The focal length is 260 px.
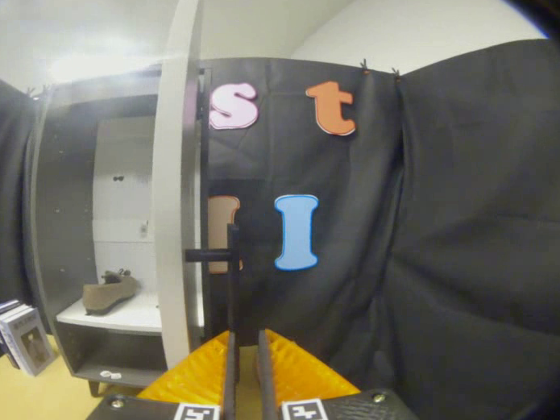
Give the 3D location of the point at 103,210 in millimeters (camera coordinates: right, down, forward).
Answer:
(-513, -10, 652)

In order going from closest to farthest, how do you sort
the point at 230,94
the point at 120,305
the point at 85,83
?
the point at 85,83, the point at 120,305, the point at 230,94

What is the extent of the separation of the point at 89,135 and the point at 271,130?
584mm

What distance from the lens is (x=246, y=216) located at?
2.833 ft

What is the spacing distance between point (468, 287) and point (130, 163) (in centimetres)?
111.2

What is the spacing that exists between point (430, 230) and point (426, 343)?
0.447m

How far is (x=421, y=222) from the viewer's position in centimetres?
84.4

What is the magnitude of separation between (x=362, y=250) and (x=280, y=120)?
0.591m

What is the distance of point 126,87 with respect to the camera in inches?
16.89

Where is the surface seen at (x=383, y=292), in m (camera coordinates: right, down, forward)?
(0.419, 0.358, 0.940)

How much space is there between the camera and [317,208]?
89.8cm

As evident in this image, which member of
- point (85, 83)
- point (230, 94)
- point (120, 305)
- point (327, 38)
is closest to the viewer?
point (85, 83)

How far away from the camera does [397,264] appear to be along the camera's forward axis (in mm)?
909

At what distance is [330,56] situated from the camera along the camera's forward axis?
54.37 inches

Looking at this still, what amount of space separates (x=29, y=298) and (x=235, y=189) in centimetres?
101.8

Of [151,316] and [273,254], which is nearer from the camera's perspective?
[151,316]

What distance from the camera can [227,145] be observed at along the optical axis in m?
0.851

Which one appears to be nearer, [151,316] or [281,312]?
[151,316]

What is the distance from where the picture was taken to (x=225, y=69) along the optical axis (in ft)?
2.779

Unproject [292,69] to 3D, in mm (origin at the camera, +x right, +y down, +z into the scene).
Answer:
(67, -615, 878)

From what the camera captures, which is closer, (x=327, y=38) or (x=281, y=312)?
(x=281, y=312)

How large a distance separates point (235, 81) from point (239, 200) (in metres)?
0.504

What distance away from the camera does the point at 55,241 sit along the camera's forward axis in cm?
43.1
